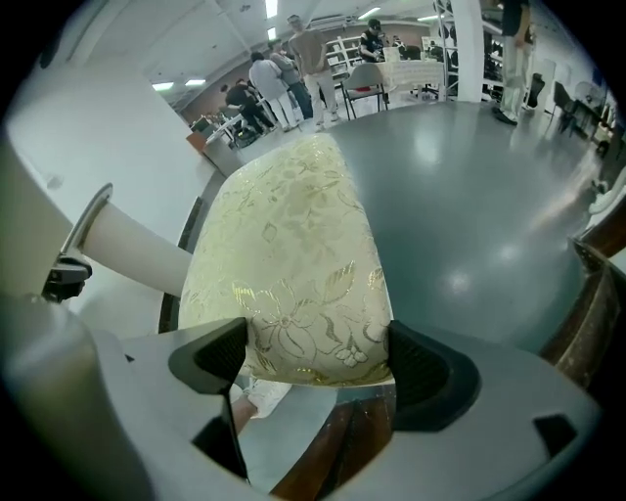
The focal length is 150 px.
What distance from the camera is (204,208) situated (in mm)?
1452

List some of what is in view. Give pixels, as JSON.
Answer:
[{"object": "cushion", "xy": [294, 265]}]

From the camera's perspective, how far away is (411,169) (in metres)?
0.619

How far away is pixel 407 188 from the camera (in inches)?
22.96

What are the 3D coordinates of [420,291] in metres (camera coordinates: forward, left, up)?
(0.409, -0.345, -0.111)

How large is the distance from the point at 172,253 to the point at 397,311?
3.638ft

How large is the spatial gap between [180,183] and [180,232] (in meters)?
0.647

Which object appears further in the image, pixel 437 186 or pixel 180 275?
pixel 180 275

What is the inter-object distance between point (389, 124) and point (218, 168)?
7.632 ft

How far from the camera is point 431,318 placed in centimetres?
36.2

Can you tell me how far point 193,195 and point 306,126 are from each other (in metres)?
2.318

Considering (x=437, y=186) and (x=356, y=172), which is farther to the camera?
(x=356, y=172)

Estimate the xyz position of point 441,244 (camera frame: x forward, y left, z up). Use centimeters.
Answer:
(43.4, -46.4, 4.3)

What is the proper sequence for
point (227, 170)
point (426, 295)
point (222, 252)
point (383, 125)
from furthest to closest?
point (227, 170) > point (383, 125) > point (426, 295) > point (222, 252)

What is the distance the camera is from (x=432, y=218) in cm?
48.3

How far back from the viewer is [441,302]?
0.367 m

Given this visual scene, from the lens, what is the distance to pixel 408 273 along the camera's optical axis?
1.463 feet

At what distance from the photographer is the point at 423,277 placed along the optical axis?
1.382ft
